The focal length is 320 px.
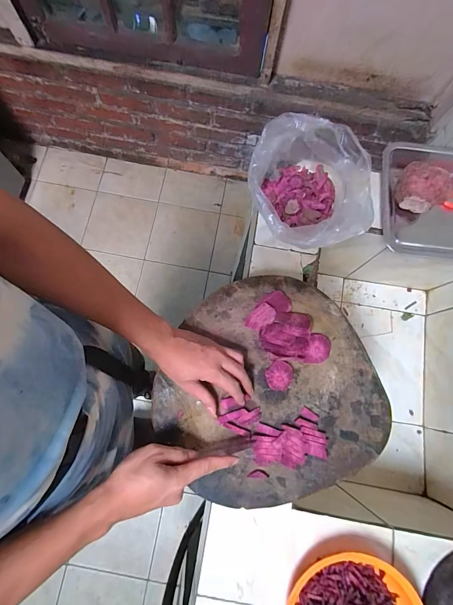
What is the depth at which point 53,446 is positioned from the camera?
306 mm

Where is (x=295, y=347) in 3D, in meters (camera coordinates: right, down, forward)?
(0.108, 0.071, 0.508)

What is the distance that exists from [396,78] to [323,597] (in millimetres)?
1346

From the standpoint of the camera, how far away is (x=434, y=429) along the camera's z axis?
2.615 ft

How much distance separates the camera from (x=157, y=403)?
0.497 meters

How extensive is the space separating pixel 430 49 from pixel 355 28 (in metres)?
0.228

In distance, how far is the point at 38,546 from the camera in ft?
1.065

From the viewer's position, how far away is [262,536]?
546 mm

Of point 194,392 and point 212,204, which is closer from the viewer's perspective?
point 194,392

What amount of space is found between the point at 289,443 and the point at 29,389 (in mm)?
367

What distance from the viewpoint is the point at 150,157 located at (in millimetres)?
1463

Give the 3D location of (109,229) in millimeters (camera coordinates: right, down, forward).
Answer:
(-531, -330, 1416)

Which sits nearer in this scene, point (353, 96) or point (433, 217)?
point (433, 217)

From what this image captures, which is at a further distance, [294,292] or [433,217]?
[433,217]

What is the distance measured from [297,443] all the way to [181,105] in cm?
119.9

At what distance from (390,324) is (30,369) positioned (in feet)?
2.915

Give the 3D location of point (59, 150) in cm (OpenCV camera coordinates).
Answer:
(-80.3, -72.8, 149.6)

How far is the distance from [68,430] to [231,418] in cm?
24.9

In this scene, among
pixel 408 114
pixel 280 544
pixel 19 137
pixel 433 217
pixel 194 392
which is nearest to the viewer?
pixel 194 392

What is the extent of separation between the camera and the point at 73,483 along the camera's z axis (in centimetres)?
38.3

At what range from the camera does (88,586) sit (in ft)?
3.641

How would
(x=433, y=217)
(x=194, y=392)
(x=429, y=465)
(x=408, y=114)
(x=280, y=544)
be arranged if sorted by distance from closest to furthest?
1. (x=194, y=392)
2. (x=280, y=544)
3. (x=433, y=217)
4. (x=429, y=465)
5. (x=408, y=114)

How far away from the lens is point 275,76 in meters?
1.080
